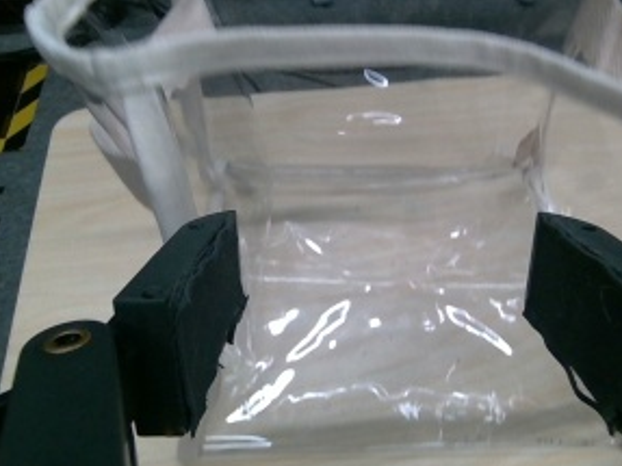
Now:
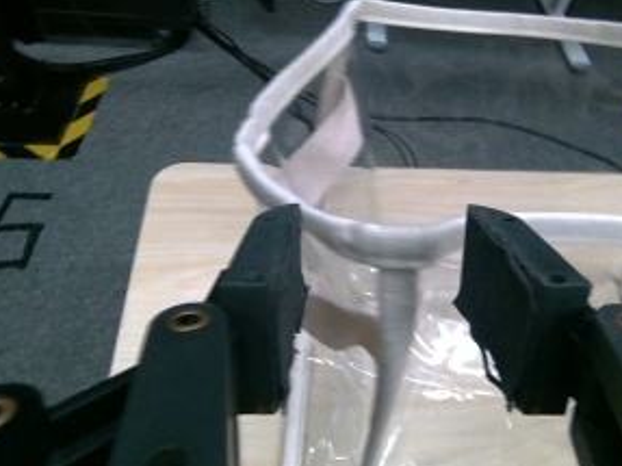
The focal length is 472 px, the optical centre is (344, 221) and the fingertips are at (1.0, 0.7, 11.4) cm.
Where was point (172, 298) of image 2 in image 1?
[76, 233]
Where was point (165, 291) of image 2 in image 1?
[70, 228]
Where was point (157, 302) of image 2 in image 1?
[61, 240]
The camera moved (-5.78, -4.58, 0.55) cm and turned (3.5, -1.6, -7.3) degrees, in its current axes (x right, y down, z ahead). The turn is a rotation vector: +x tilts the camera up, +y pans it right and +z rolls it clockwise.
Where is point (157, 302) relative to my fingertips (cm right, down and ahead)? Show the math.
Match in image 1: (61, 240)
Lens distortion: small
With the camera's turn undone = (61, 240) rotated by (-3.5, 1.6, 7.3) degrees = (76, 234)
Parallax in x = 76 - 157 = -81 px
Pixels from centre = 76 - 344 = -268 px
Depth = (focal length * move right - pixels from centre * move ahead) / parallax = (472 * (-5.78) - (-268) * 0.55) / (-81) = (-2728.16 - (-147.4)) / (-81) = -2580.76 / (-81) = 31.9 cm
Right of the camera: about -12.8 cm
Down from the camera: about 5.5 cm
Offset = (right, down, depth) - fingertips = (-12.8, 5.5, 31.9) - (1.0, 0.7, 11.4) = (-13.8, 4.8, 20.5) cm
If I closed now, would that point be between the fingertips? no
